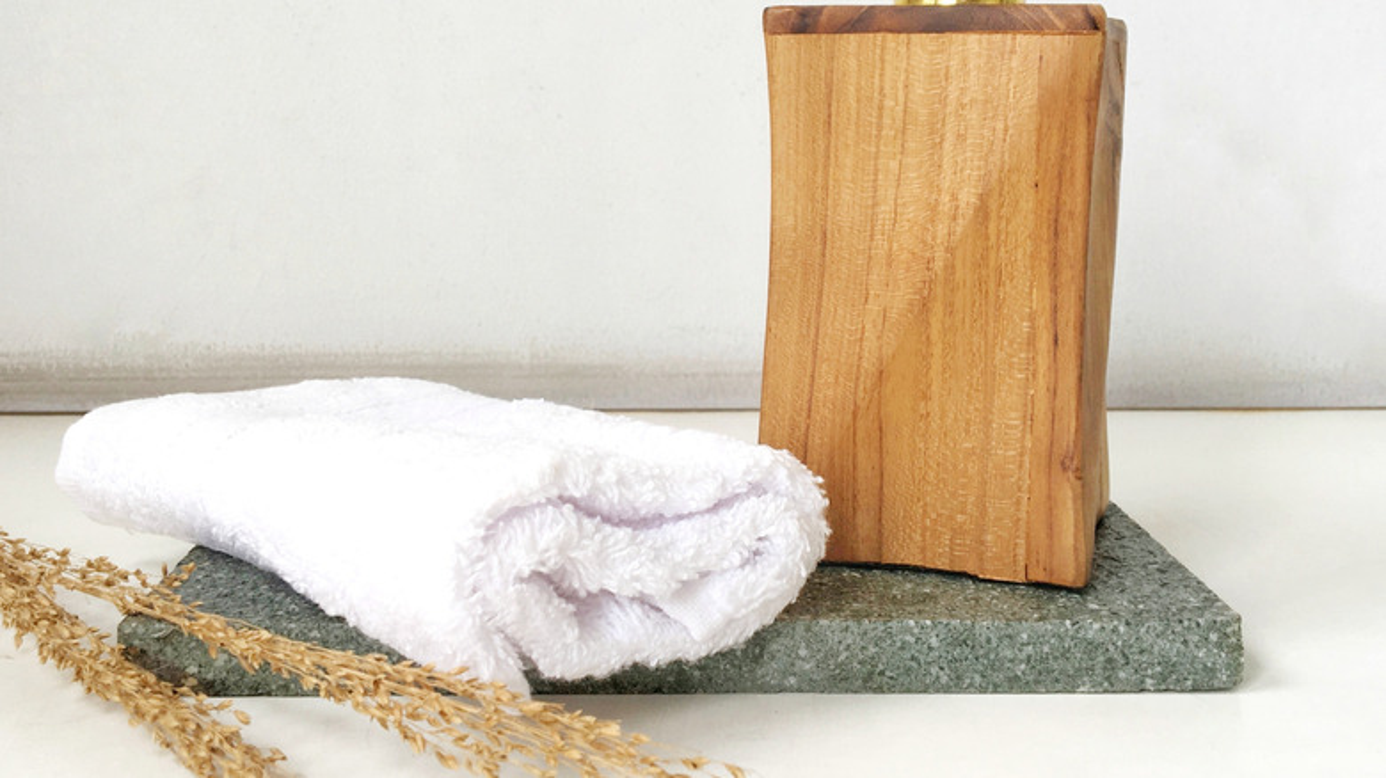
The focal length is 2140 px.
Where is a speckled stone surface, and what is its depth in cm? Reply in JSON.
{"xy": [839, 631], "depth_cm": 50.0}
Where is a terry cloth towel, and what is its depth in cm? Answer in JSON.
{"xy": [468, 517], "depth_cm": 44.4}
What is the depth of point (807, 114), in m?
0.539
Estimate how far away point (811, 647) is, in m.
0.500
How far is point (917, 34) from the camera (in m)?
0.521
